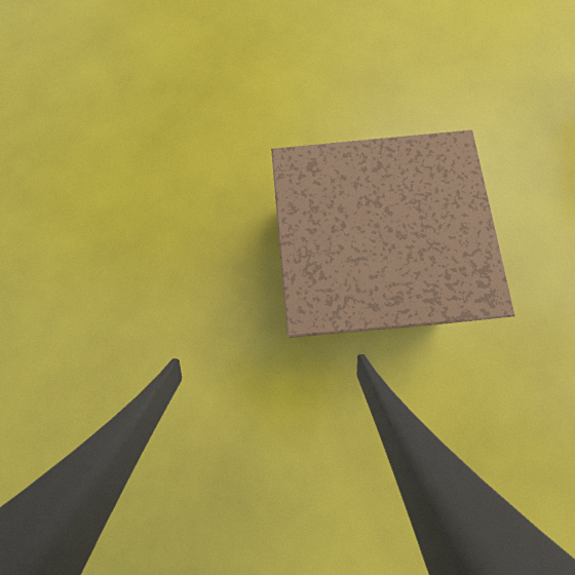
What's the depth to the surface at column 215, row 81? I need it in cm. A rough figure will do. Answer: ~24 centimetres
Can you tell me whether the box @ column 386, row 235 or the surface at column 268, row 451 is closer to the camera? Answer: the box @ column 386, row 235
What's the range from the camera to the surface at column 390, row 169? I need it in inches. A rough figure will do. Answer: ~6 inches
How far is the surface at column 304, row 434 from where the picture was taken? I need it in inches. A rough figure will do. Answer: ~7 inches
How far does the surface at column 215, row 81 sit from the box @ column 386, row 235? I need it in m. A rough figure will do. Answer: ~0.21 metres
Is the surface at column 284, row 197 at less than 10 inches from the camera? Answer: yep
